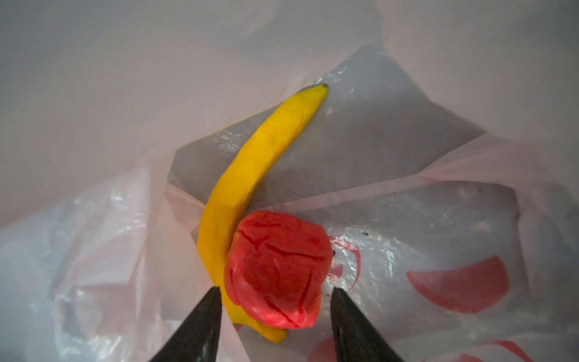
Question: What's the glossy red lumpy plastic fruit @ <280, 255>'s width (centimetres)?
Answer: around 5.8 centimetres

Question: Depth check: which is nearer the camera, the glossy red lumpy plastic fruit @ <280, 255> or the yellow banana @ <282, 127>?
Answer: the glossy red lumpy plastic fruit

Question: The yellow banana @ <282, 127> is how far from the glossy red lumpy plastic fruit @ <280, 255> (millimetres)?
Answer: around 90 millimetres

